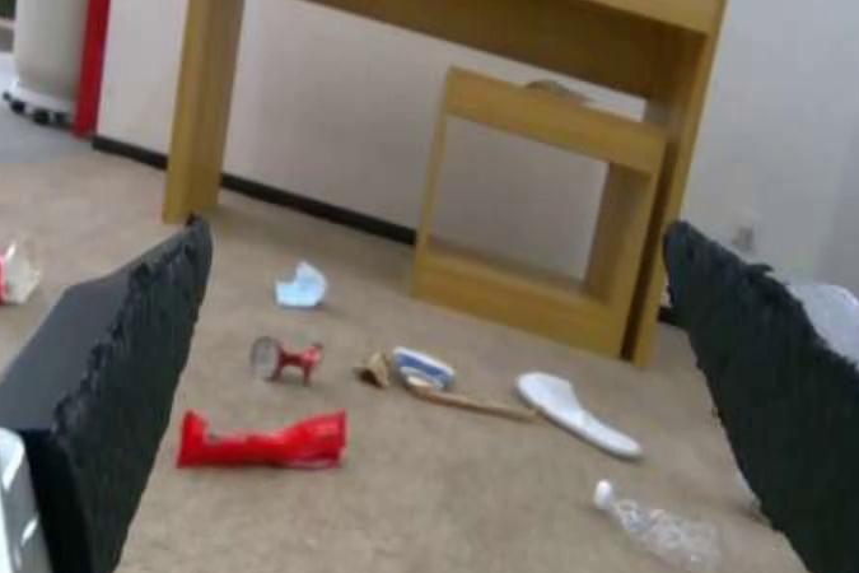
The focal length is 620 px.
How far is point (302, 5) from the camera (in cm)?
223.9
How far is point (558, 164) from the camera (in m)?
2.224
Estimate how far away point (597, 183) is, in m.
2.218
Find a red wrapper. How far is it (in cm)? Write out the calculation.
Pixel: (311, 443)
Opposite edges: (180, 439), (345, 439)
Span in pixels = 345 - 180 = 165 px
Actual span ≈ 21.7 cm
Depth = focal length × actual span / span in pixels = 620 × 21.7 / 165 = 81.5 cm
